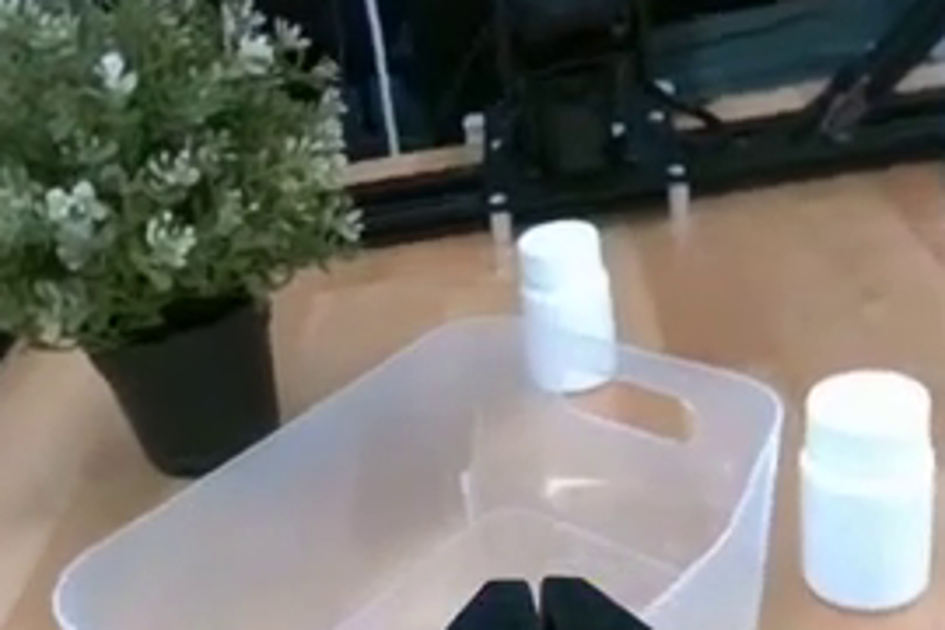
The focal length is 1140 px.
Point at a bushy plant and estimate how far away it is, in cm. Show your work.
Pixel: (131, 159)
Edge pixels: (39, 344), (248, 0)
Size in pixels = √((248 − 39)² + (344 − 0)²) = 403 px
Actual size ≈ 16.0 cm
Distance = focal length × actual size ÷ size in pixels = 1140 × 16.0 ÷ 403 = 45.3 cm
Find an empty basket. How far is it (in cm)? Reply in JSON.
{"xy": [320, 544], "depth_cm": 40.9}
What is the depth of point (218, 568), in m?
0.375
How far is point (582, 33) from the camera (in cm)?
64.3
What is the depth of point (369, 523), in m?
0.424
